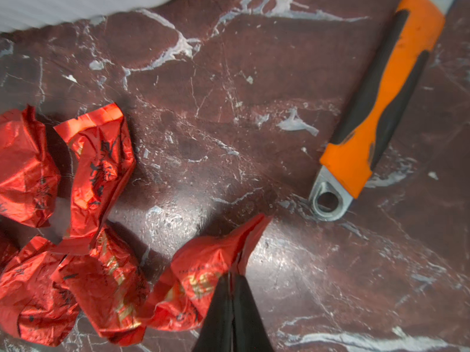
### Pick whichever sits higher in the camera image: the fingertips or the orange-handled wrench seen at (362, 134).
the orange-handled wrench seen at (362, 134)

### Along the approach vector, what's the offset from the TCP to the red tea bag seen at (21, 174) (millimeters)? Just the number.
68

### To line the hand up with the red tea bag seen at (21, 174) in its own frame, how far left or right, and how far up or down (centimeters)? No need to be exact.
left: 16, up: 2

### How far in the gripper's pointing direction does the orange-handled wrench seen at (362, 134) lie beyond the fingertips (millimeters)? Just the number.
46

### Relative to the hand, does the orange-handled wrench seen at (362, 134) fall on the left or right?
right

